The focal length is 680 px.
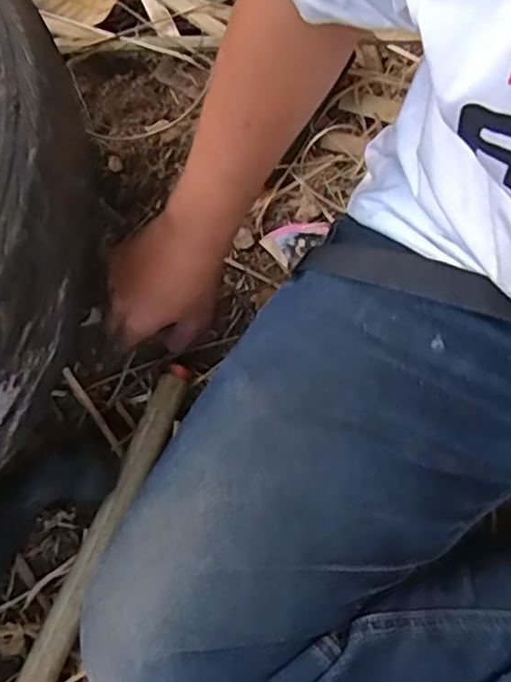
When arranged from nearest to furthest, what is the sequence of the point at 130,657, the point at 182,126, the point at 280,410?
the point at 130,657
the point at 280,410
the point at 182,126

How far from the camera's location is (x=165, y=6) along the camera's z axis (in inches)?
26.09

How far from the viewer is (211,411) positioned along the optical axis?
431 mm

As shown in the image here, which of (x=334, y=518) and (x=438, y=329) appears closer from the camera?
(x=334, y=518)

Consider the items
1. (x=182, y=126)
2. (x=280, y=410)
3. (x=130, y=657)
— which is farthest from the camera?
(x=182, y=126)

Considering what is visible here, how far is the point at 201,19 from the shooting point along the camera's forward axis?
660 mm

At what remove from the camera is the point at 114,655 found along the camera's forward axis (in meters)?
0.363

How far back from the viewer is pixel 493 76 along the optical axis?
241mm

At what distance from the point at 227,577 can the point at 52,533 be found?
0.718ft

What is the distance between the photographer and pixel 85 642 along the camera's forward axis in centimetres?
37.9

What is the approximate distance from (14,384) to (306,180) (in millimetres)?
346

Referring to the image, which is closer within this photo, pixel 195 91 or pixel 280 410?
pixel 280 410

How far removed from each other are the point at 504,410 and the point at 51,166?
0.322 meters

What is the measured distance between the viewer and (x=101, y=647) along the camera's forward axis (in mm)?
370

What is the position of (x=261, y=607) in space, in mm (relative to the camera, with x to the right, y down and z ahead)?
(3, 137, 361)

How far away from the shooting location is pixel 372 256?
0.456 meters

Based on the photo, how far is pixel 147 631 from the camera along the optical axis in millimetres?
359

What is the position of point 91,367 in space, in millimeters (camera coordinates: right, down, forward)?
(-138, 21, 572)

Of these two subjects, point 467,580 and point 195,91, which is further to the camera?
point 195,91

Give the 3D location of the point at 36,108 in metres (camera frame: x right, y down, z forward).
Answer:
(-0.138, -0.147, 0.418)

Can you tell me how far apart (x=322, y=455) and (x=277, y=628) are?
93mm

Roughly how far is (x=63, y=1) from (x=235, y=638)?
64.3 cm

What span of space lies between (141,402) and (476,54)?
1.306 feet
